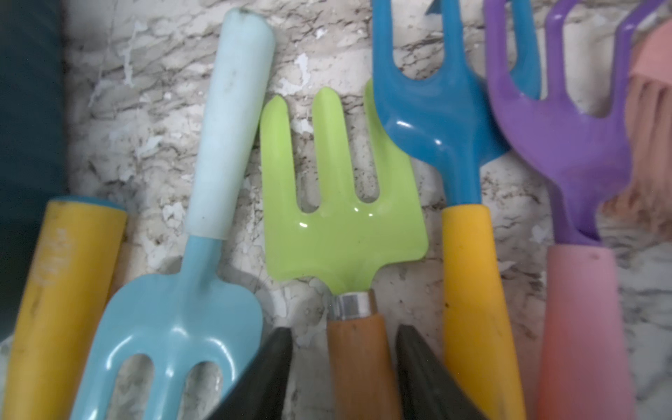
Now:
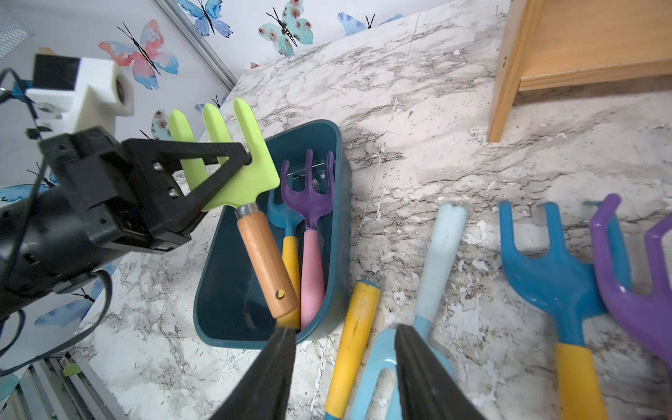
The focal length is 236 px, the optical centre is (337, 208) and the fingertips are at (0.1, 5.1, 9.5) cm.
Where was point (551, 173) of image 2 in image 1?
out of view
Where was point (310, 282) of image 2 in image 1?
out of view
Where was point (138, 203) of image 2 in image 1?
out of view
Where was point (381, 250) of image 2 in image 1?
[136, 136]
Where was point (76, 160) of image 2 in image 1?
out of view
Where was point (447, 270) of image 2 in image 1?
[241, 140]
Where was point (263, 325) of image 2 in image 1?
out of view
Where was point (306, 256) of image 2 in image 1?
out of view
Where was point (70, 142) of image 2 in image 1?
out of view
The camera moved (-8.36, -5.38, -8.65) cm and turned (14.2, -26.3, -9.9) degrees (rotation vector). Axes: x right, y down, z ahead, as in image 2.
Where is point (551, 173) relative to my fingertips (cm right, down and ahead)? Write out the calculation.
Match in image 1: out of view, so can't triangulate
Depth ≈ 21.8 cm
Right of the camera ≈ 19.8 cm
Down from the camera ≈ -3.0 cm
From the fingertips = (right, down, depth) - fingertips = (19.8, -3.0, 21.8) - (0.1, 5.1, 9.5) = (19.7, -8.1, 12.3) cm
Between the fingers? no
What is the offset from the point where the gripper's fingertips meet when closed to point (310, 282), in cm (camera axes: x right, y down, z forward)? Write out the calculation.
Match in image 1: out of view, so can't triangulate
Depth ≈ 23.5 cm
Right of the camera ≈ -2.6 cm
Down from the camera ≈ 6.9 cm
From the fingertips = (right, down, depth) - fingertips = (-2.6, 6.9, 23.5) - (0.1, 5.1, 9.5) = (-2.7, 1.8, 14.0) cm
Between the fingers? no
